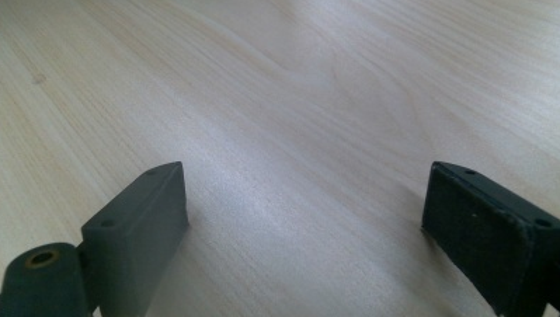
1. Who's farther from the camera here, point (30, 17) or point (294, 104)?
point (30, 17)
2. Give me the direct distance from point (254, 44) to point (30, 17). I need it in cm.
12.0 centimeters
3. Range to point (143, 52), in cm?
14.2 centimeters
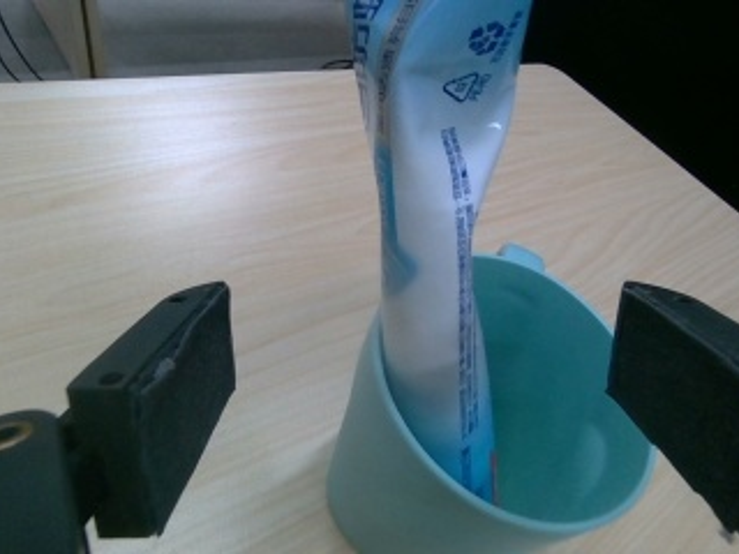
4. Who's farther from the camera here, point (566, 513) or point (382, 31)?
point (566, 513)
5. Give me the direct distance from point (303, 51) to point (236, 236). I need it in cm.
165.7 centimeters
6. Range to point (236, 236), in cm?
27.8 centimeters
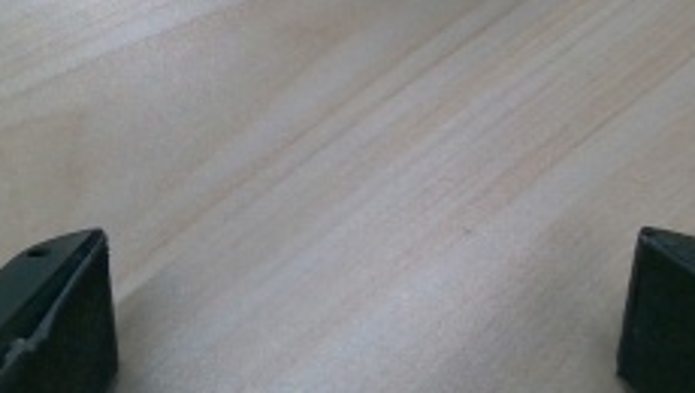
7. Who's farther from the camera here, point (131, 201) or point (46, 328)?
point (131, 201)
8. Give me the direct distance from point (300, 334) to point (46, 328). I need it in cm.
4.5 centimeters
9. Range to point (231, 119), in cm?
12.7 centimeters
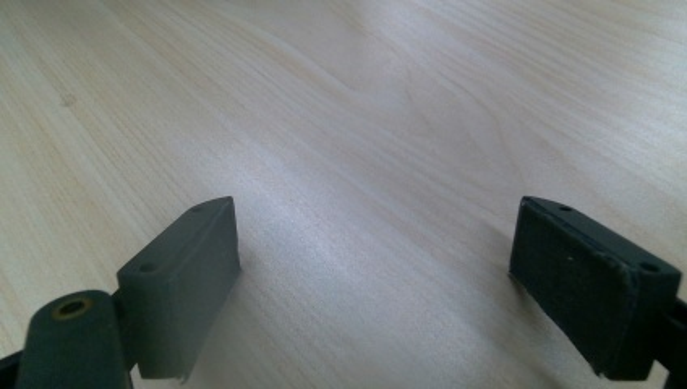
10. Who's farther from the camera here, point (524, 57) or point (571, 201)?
point (524, 57)
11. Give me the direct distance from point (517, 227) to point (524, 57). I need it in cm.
9.4 centimeters
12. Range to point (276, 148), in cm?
12.3 centimeters
